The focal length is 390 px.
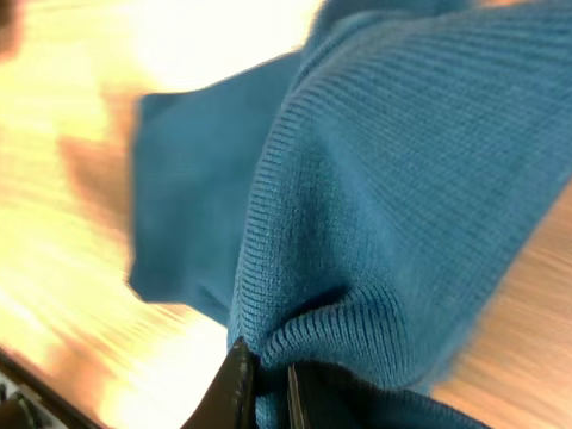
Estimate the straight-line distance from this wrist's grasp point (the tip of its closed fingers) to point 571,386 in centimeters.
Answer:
22.3

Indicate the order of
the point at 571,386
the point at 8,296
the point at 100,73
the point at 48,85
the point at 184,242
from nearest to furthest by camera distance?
the point at 571,386 < the point at 184,242 < the point at 100,73 < the point at 48,85 < the point at 8,296

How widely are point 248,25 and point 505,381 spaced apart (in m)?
0.30

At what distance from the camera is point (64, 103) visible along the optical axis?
1.338ft

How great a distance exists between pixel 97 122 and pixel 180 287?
0.623 ft

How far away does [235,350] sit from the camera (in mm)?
81

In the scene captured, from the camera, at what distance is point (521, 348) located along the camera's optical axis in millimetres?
235

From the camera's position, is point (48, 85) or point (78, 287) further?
point (78, 287)

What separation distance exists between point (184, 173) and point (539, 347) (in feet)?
0.92

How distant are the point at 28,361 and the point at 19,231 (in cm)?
19.9

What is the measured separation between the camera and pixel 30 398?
1.666ft

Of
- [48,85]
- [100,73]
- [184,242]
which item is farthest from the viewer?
[48,85]

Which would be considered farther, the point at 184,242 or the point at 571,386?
the point at 184,242

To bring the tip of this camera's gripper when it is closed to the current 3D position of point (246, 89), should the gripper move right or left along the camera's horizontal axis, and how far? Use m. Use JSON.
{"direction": "left", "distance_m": 0.027}

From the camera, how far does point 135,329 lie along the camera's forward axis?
1.354 feet

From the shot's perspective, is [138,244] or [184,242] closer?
[184,242]

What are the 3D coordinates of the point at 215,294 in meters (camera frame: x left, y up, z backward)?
(0.061, -0.069, -0.329)

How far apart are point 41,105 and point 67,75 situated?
0.06 m

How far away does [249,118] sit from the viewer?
0.28 metres

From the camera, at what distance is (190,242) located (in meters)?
0.33

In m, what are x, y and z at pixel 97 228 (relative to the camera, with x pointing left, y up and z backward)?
(0.206, -0.015, -0.415)

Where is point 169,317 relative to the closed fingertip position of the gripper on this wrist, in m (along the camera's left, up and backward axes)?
(0.113, -0.068, -0.287)

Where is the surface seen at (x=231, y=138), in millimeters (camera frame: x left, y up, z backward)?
(41, 58, -293)

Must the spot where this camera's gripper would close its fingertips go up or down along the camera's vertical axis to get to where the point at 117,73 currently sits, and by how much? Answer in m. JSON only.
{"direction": "up", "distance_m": 0.169}

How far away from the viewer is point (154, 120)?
1.127ft

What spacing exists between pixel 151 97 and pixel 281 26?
139mm

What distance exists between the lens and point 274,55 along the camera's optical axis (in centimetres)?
28.1
